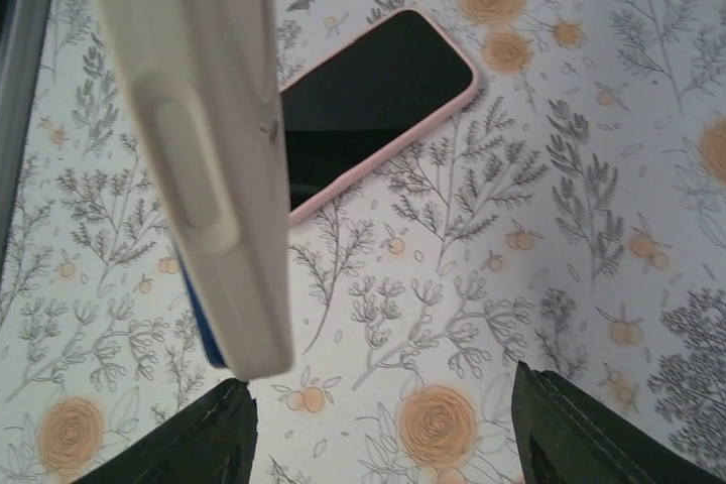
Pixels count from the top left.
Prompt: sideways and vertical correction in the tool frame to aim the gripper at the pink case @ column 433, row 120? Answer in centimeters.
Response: 2.2 cm right, then 3.0 cm up

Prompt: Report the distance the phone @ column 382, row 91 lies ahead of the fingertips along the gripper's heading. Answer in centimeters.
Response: 19.8 cm

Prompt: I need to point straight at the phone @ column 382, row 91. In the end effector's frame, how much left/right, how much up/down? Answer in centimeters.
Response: 0.8 cm left, then 4.5 cm up

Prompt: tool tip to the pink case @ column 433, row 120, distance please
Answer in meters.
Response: 0.187 m

